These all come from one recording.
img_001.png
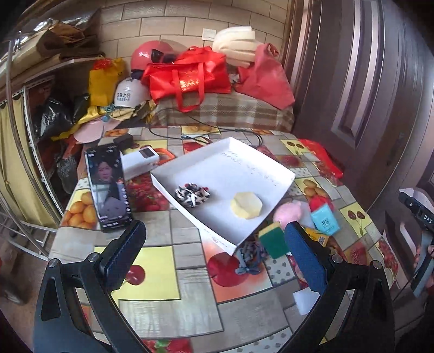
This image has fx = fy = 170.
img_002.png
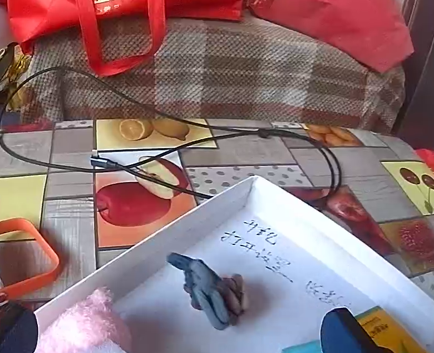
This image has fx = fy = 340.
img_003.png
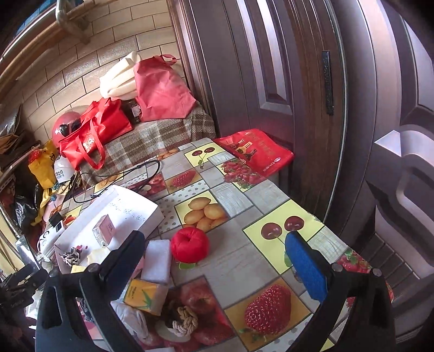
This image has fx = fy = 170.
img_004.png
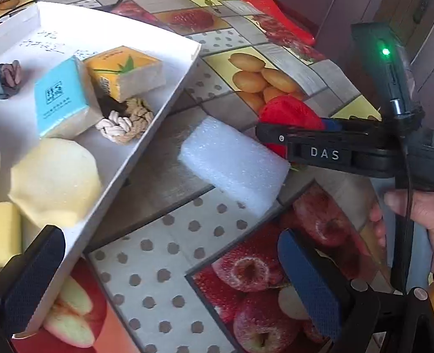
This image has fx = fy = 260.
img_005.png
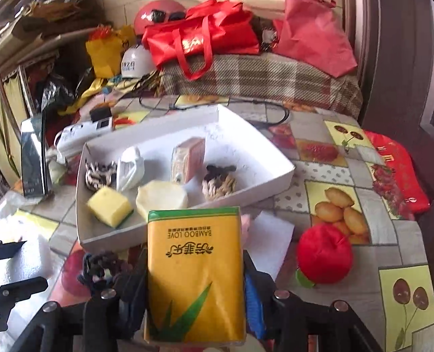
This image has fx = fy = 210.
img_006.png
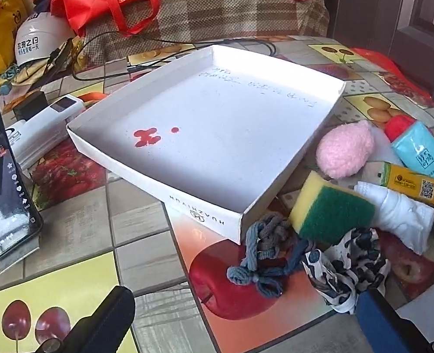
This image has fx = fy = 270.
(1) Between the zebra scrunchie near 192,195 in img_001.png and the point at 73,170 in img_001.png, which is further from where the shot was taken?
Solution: The point at 73,170 in img_001.png.
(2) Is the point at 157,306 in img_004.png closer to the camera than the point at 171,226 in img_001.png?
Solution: Yes.
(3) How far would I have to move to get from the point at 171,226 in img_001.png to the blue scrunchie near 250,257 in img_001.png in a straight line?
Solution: 0.160m.
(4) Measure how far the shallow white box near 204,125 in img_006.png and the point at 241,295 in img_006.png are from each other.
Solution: 0.215m.
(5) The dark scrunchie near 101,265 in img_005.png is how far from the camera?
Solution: 0.178m.
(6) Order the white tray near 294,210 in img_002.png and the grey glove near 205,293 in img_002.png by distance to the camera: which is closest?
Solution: The grey glove.
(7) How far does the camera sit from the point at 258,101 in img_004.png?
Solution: 0.292m.
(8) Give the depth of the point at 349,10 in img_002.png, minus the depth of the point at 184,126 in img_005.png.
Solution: 0.089m.
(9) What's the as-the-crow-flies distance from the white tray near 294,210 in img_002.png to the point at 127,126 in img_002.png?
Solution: 0.252m.
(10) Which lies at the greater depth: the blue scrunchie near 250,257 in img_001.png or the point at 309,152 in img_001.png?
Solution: The point at 309,152 in img_001.png.
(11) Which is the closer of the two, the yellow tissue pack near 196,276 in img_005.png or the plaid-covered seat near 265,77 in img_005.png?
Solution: The yellow tissue pack.
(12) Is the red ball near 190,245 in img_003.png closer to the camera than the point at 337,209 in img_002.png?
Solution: Yes.
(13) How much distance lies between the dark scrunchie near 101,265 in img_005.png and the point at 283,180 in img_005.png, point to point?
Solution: 0.253m.
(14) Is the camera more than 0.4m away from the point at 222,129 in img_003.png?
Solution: Yes.
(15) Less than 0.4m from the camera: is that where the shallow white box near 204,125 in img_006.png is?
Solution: Yes.
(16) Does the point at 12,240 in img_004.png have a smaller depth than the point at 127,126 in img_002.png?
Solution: Yes.
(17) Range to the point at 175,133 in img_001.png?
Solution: 0.619m.
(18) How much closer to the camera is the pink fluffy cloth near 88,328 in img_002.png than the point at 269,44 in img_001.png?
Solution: 0.492m.
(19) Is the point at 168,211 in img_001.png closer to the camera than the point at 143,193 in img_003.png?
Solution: Yes.
